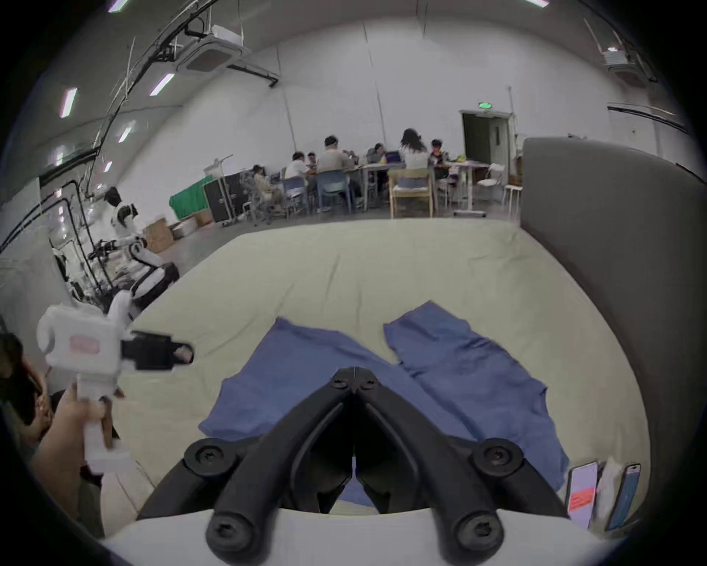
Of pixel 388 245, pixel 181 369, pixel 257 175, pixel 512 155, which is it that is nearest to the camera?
pixel 181 369

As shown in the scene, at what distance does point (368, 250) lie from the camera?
0.884 metres

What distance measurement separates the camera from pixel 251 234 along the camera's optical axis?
1.511 meters

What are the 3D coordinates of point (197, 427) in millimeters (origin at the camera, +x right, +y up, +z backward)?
(-339, -314, -300)

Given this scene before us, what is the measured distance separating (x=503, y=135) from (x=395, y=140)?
10.615ft

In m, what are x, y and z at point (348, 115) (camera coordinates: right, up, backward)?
(-0.137, 4.493, -4.443)

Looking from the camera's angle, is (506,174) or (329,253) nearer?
(329,253)

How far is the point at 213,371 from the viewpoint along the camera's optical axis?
1.427 feet

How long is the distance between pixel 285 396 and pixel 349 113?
6241 millimetres

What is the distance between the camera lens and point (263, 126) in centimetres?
489.3

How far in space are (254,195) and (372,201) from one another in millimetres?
2322

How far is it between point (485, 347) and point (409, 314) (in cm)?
20.9

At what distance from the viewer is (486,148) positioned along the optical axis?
4.639m

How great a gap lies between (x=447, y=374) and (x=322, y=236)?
3.161 ft

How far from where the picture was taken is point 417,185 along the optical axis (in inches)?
96.96

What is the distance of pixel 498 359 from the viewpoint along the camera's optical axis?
36.1 centimetres

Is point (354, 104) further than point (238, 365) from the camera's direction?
Yes

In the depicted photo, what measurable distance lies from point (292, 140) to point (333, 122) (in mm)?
1353

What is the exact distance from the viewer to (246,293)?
73.5 cm

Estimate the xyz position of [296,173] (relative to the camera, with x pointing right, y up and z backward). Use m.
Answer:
(-0.930, 1.824, -3.078)

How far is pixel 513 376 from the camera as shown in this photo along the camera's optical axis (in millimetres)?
316

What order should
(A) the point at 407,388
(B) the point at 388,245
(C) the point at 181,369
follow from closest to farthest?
(A) the point at 407,388
(C) the point at 181,369
(B) the point at 388,245
